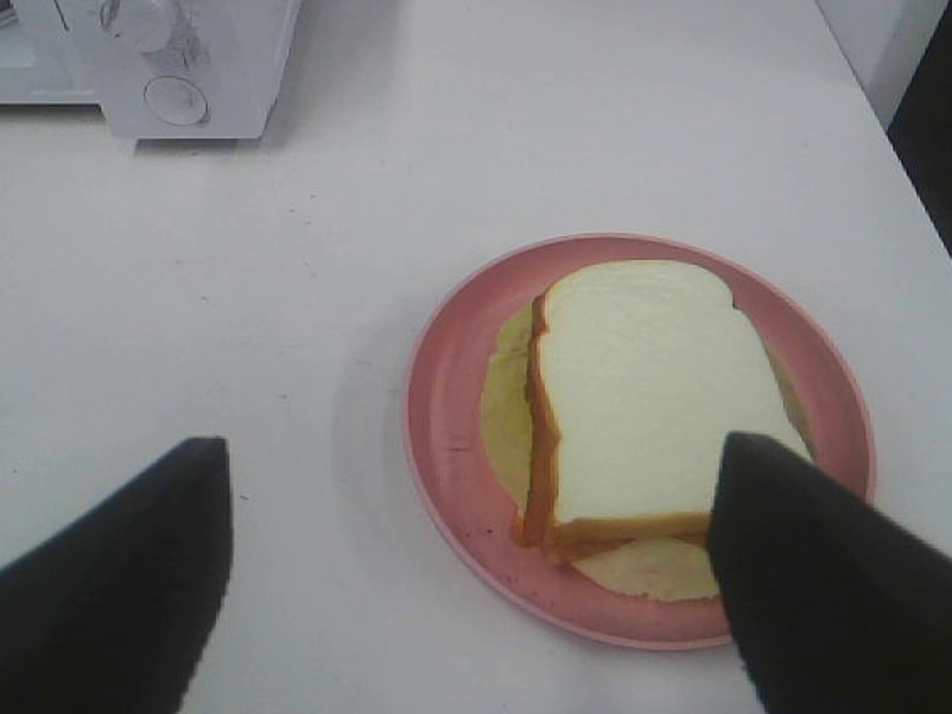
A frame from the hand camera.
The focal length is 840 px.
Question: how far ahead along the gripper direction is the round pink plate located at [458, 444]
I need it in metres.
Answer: 0.239 meters

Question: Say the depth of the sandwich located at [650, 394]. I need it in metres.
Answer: 0.358 meters

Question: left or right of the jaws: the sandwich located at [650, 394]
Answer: right

